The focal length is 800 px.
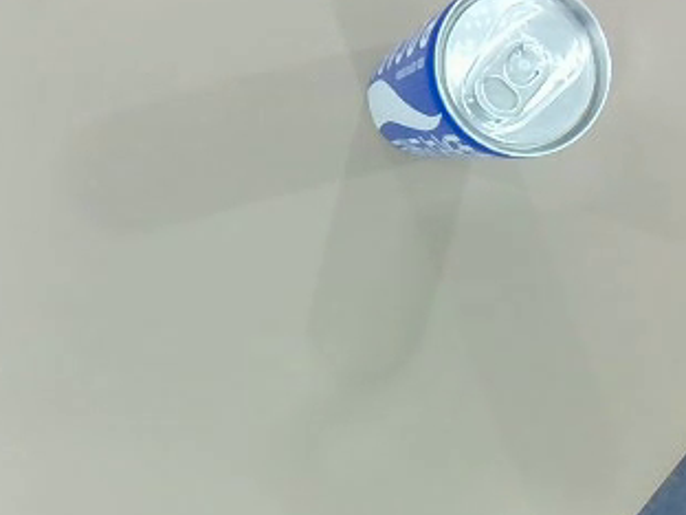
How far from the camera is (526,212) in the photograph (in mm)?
361

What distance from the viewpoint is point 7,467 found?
0.348 m

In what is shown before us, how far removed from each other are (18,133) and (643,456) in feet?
1.130

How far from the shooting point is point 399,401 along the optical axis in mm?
366

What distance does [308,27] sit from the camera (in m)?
0.339

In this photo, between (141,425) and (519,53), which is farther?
(141,425)

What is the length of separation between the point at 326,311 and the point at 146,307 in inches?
3.19

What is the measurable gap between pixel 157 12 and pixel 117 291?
125 mm

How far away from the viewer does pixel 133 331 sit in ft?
1.139

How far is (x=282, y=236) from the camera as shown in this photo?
35.0cm

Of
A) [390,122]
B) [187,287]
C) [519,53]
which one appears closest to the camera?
[519,53]

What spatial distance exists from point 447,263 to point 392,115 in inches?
3.38

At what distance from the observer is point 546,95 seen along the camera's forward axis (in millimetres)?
223

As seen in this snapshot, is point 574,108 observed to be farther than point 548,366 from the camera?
No

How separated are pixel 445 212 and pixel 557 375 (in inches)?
3.85

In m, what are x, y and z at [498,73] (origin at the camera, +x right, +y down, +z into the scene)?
(0.044, -0.053, 0.221)

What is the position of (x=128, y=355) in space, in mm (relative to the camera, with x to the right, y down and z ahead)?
(-97, 43, 348)

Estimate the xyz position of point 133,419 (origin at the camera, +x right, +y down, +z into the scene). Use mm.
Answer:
(-97, 73, 352)

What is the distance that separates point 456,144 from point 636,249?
0.166 metres

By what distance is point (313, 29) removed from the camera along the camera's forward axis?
1.114 ft

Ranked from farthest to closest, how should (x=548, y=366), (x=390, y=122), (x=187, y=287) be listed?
(x=548, y=366)
(x=187, y=287)
(x=390, y=122)

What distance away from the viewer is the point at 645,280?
0.373 meters

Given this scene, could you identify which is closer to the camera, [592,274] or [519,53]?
[519,53]
